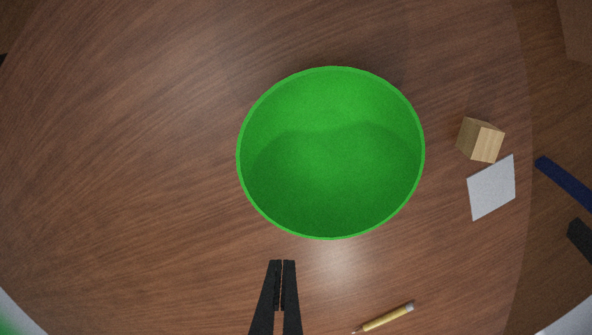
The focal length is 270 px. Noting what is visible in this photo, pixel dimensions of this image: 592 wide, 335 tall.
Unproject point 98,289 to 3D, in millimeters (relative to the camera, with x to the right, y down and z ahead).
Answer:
(-385, 238, 401)

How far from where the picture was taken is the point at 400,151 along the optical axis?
0.22 m

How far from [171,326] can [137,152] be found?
0.37 meters

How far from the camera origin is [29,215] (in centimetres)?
33.0

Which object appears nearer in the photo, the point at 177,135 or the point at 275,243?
the point at 177,135

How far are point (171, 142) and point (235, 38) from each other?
12.3 centimetres

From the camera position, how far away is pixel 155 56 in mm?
221

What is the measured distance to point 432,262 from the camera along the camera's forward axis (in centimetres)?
32.7

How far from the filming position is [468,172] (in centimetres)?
26.5

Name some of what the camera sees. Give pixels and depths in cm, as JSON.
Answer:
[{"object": "bowl", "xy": [330, 153], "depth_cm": 25.6}, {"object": "cube", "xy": [479, 139], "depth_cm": 21.3}, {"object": "tile", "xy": [491, 187], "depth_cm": 27.0}, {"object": "marker", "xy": [386, 318], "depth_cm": 37.2}]

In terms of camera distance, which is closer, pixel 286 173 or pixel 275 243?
pixel 286 173

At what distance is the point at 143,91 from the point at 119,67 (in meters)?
0.04

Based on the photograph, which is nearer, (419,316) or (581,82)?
(419,316)

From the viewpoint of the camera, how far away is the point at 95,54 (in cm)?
21.7

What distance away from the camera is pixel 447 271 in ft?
1.10

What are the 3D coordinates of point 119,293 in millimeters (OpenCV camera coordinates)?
(-326, 233, 396)

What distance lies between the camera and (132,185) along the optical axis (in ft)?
0.94

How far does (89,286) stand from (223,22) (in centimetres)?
53.8
